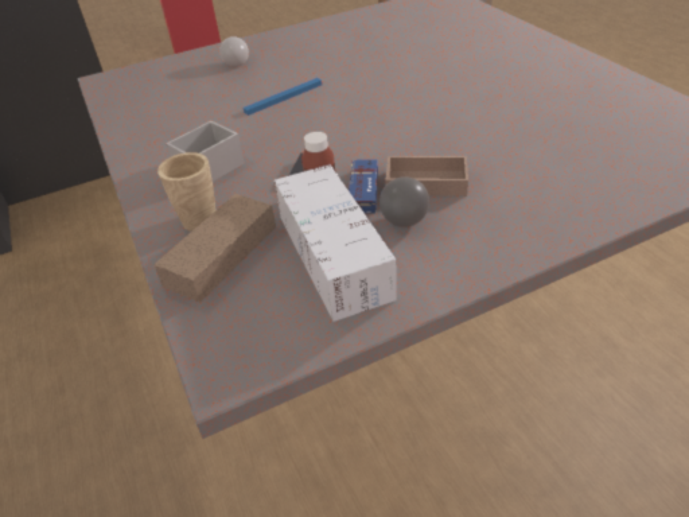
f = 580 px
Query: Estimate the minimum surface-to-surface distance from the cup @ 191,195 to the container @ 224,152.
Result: 50 millimeters
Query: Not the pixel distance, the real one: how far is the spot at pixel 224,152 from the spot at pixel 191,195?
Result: 150 millimeters
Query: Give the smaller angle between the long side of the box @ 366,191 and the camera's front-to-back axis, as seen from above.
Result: 8 degrees
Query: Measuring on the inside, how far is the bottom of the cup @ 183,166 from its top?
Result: 85 millimeters
